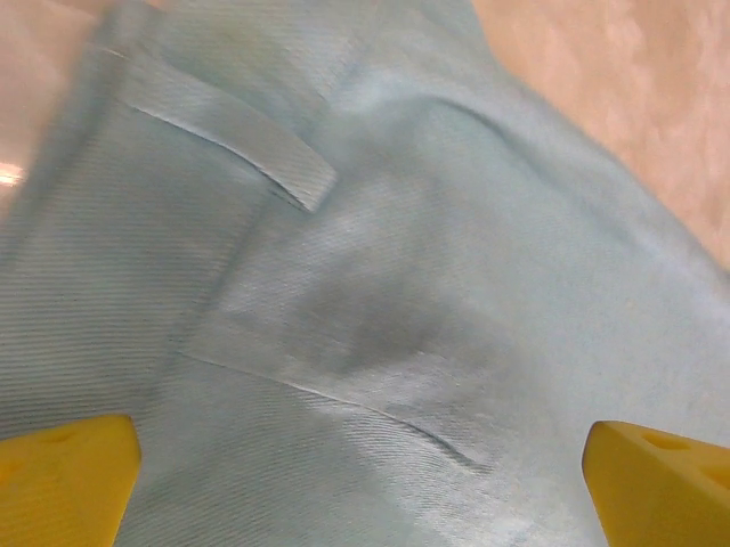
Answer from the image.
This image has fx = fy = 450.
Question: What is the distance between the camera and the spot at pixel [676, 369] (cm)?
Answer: 23.0

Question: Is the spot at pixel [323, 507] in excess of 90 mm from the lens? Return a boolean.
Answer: True

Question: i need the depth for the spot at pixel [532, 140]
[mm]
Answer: 165

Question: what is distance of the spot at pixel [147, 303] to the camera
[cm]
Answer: 11.2

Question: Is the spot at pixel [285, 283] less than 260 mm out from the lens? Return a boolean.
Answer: True

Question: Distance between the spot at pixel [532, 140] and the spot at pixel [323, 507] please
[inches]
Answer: 5.8

